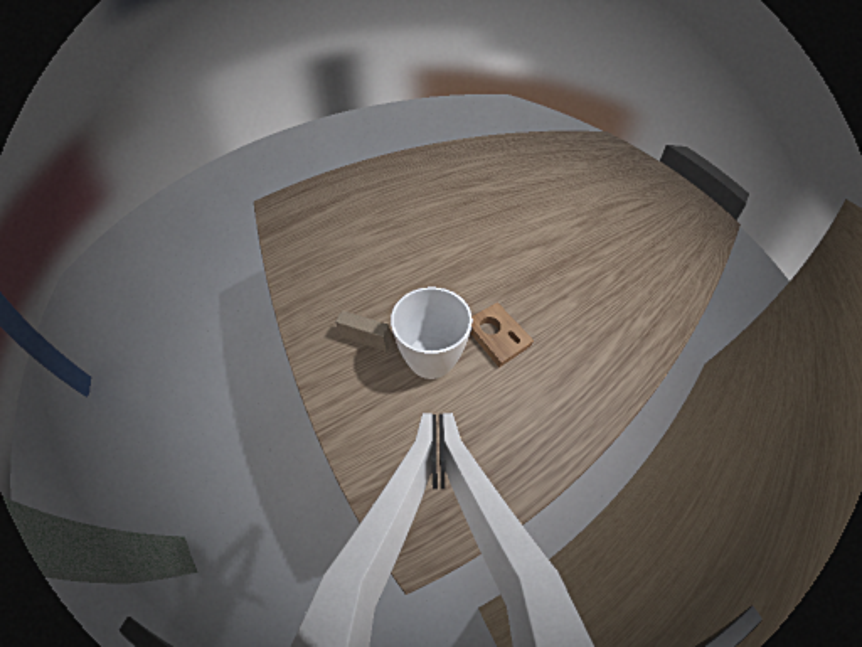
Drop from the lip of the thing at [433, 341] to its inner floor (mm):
70
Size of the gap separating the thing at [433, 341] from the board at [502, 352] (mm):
26
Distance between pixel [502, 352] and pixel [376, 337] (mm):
136
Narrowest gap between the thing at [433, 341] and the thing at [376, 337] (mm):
17
